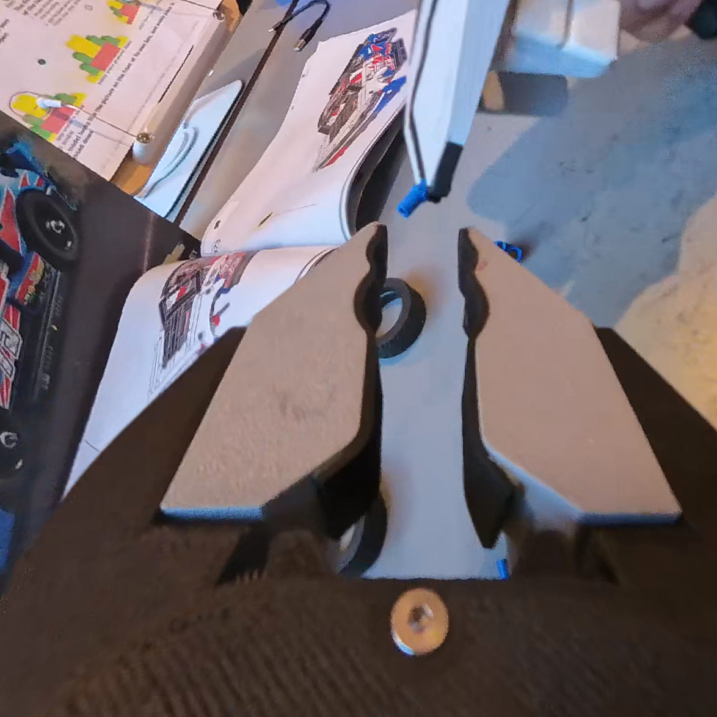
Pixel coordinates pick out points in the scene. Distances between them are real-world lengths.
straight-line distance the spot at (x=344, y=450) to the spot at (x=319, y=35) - 59 centimetres
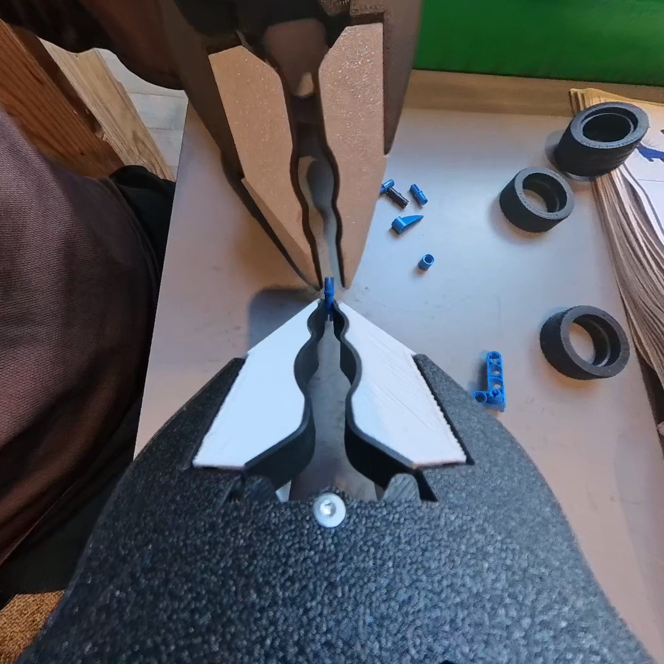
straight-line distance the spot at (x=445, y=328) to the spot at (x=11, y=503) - 26 centimetres
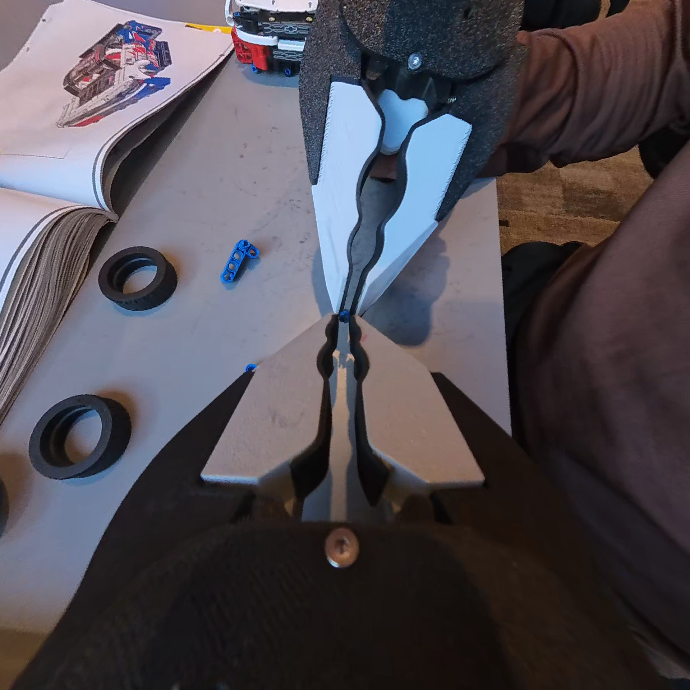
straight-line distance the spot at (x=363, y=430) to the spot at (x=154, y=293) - 17 centimetres
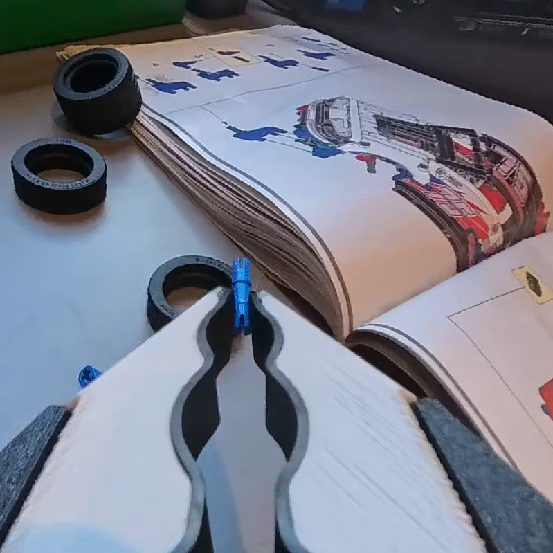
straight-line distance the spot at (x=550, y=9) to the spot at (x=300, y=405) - 34 centimetres
